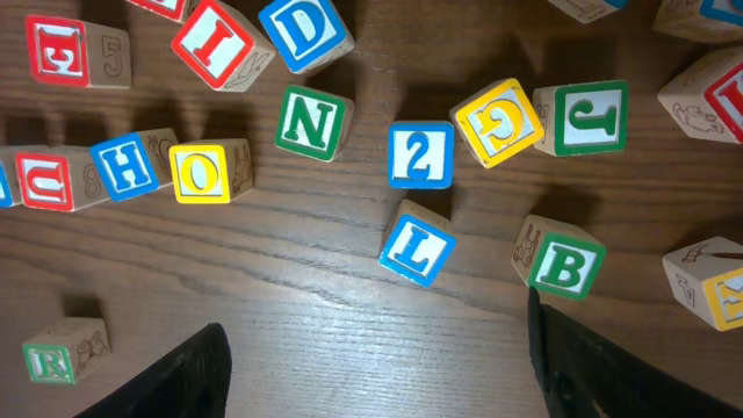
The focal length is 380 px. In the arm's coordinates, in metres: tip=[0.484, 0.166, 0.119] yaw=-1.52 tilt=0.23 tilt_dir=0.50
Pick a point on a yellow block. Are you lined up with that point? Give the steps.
Yellow block: at (197, 160)
Spot straight below the gripper: (388, 236)
Gap right in the picture ≈ -0.095 m
Gap up in the picture ≈ 0.036 m
Picture right, in the arm's axes = (cos(yaw), sin(yaw)) = (cos(-1.52), sin(-1.52)) = (0.051, -0.999)
Picture up, in the arm's axes = (-sin(yaw), cos(yaw)) = (0.999, 0.051)
Move = gap right × picture right + gap up × picture up = -0.095 × (0.051, -0.999) + 0.036 × (0.999, 0.051) = (0.031, 0.097) m
Goal = tip + move = (0.484, 0.166) + (0.031, 0.097) = (0.515, 0.263) m
Length of the move = √(0.031² + 0.097²) = 0.102 m
Lined up (within 0.02 m)? 0.102 ≥ 0.02, so no
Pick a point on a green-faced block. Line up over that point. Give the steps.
Green-faced block: at (316, 116)
Spot straight below the gripper: (388, 236)
Gap right in the picture ≈ -0.034 m
Gap up in the picture ≈ 0.057 m
Picture right, in the arm's axes = (cos(yaw), sin(yaw)) = (cos(-1.52), sin(-1.52)) = (0.051, -0.999)
Picture up, in the arm's axes = (-sin(yaw), cos(yaw)) = (0.999, 0.051)
Move = gap right × picture right + gap up × picture up = -0.034 × (0.051, -0.999) + 0.057 × (0.999, 0.051) = (0.055, 0.037) m
Goal = tip + move = (0.484, 0.166) + (0.055, 0.037) = (0.539, 0.203) m
Length of the move = √(0.055² + 0.037²) = 0.066 m
Lined up already (within 0.02 m)? 0.066 ≥ 0.02, so no
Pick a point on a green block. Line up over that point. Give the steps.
Green block: at (571, 257)
Spot straight below the gripper: (388, 236)
Gap right in the picture ≈ 0.088 m
Gap up in the picture ≈ -0.007 m
Picture right, in the arm's axes = (cos(yaw), sin(yaw)) = (cos(-1.52), sin(-1.52)) = (0.051, -0.999)
Picture up, in the arm's axes = (-sin(yaw), cos(yaw)) = (0.999, 0.051)
Move = gap right × picture right + gap up × picture up = 0.088 × (0.051, -0.999) + (-0.007) × (0.999, 0.051) = (-0.003, -0.088) m
Goal = tip + move = (0.484, 0.166) + (-0.003, -0.088) = (0.481, 0.078) m
Length of the move = √((-0.003)² + (-0.088)²) = 0.088 m
Lined up already (within 0.02 m)? 0.088 ≥ 0.02, so no
